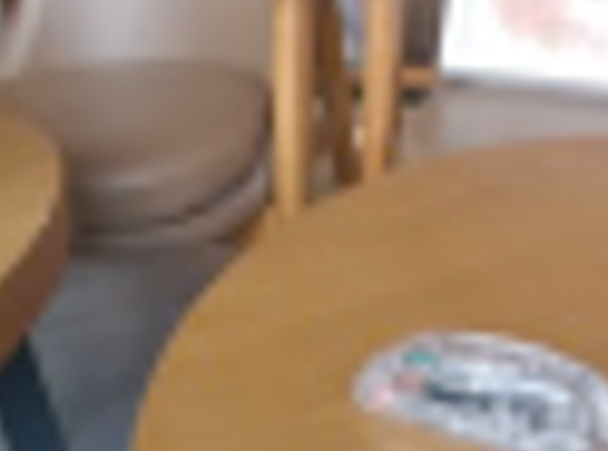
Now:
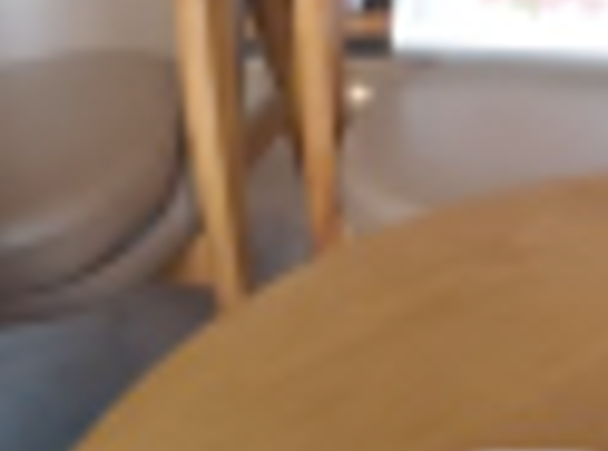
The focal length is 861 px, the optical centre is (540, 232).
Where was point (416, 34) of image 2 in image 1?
[460, 60]
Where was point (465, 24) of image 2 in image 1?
[499, 55]
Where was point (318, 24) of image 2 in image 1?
[383, 46]
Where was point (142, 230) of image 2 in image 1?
[228, 192]
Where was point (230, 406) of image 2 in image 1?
[354, 232]
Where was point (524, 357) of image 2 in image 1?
[546, 219]
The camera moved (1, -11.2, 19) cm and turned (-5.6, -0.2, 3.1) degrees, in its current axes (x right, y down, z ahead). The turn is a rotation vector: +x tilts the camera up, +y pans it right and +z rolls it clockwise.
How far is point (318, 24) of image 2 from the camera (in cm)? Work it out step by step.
Same point in image 1: (383, 46)
Lens distortion: too large to triangulate
Estimated depth ≈ 74.1 cm
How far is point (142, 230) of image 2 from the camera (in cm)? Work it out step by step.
Same point in image 1: (228, 192)
Lens distortion: too large to triangulate
Estimated depth ≈ 71.1 cm
